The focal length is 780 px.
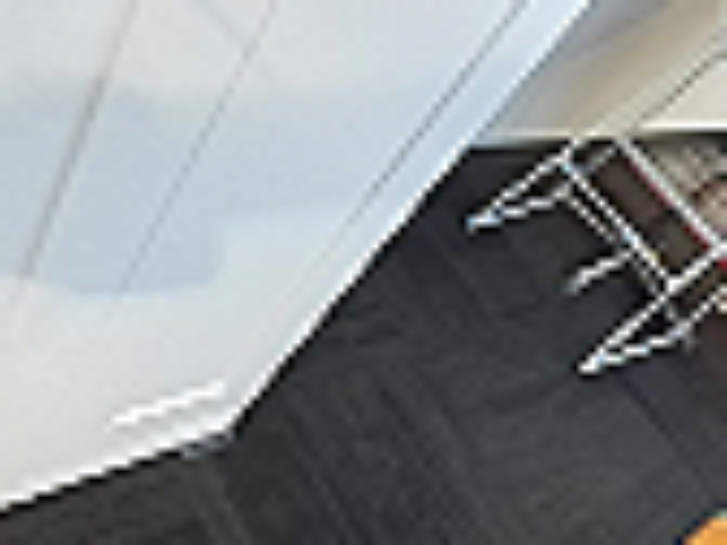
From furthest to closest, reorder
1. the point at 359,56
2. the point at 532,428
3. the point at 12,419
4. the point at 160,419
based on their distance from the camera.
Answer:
1. the point at 532,428
2. the point at 160,419
3. the point at 12,419
4. the point at 359,56

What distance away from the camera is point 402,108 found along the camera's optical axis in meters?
0.762

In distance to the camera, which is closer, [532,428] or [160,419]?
[160,419]

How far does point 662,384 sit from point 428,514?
1.007 metres

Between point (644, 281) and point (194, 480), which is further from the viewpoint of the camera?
point (644, 281)

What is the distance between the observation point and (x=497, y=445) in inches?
65.59

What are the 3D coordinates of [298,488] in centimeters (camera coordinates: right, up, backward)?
(-11.3, -37.4, -132.1)

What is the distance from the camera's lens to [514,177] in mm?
2518

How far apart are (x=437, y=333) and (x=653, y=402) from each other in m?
0.677

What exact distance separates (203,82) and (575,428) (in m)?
1.496

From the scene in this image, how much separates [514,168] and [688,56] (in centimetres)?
73.1

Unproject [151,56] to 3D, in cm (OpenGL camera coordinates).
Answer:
(-14.5, 14.8, -52.1)

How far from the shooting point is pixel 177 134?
60.3 centimetres

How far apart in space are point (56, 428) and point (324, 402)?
2.111 feet

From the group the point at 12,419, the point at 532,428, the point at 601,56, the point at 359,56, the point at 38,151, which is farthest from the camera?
the point at 601,56

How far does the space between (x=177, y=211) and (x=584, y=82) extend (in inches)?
80.01

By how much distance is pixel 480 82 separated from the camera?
803 mm

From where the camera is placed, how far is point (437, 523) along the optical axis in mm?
1442

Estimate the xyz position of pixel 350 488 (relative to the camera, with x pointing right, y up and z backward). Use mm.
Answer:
(-25, -389, -1383)

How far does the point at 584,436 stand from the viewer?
1.840 metres

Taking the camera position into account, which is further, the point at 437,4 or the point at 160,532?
the point at 160,532

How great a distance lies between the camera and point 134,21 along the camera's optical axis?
1.606ft

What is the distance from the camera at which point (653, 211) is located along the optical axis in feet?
9.279
